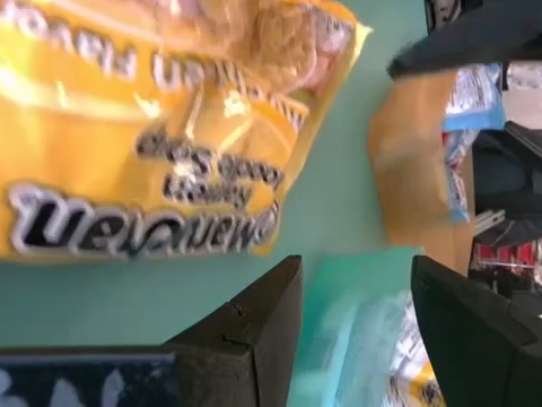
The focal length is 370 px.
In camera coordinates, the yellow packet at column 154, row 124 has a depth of 3.5 inches.
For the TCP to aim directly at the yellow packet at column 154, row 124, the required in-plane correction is 2.1 inches to the left and 1.7 inches up.
